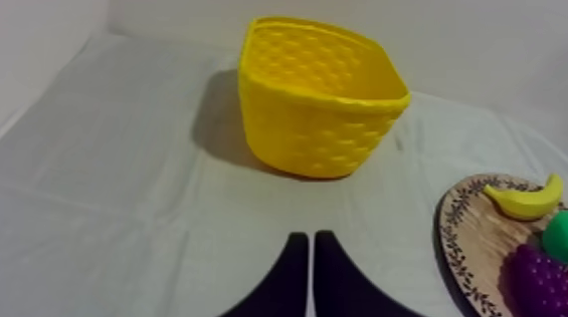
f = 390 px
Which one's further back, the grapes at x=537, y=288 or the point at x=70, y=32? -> The point at x=70, y=32
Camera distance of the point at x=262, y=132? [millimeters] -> 410 mm
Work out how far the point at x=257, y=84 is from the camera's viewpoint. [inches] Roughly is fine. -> 15 in
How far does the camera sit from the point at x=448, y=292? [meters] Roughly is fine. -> 0.34 m
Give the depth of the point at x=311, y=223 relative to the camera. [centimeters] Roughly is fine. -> 39 cm
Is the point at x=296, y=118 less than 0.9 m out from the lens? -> Yep
